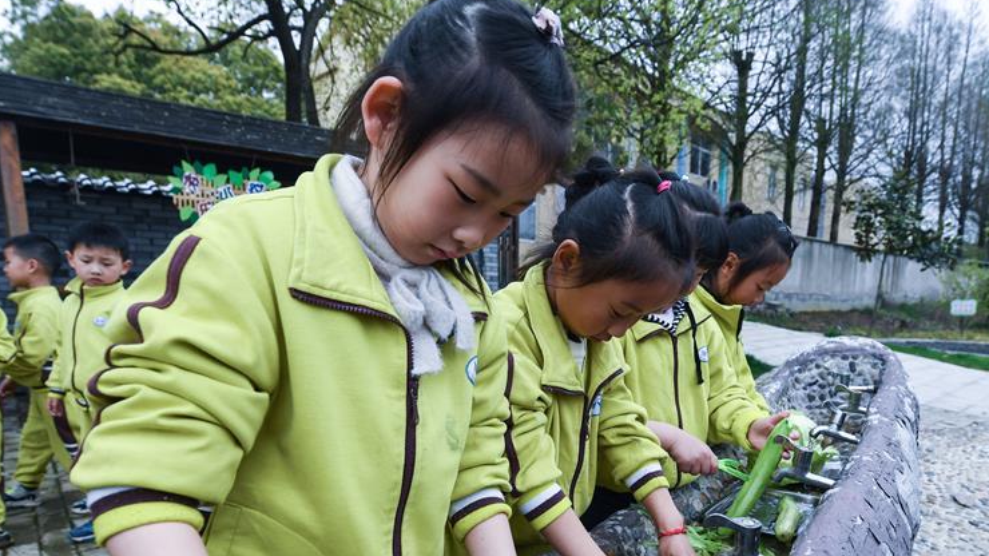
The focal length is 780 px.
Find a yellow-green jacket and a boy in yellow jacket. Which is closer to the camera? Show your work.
Yellow-green jacket: pixel (293, 420), depth ≈ 74.4 cm
Boy in yellow jacket: pixel (84, 334), depth ≈ 262.1 cm
Compare the depths: 74.4 < 262.1
Answer: yellow-green jacket
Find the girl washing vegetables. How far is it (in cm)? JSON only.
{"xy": [588, 385], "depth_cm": 127.8}
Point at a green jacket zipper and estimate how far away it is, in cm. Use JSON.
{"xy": [409, 439], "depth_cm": 79.8}
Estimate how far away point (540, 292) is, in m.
1.243
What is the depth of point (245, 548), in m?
0.771
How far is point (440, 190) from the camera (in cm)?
76.1
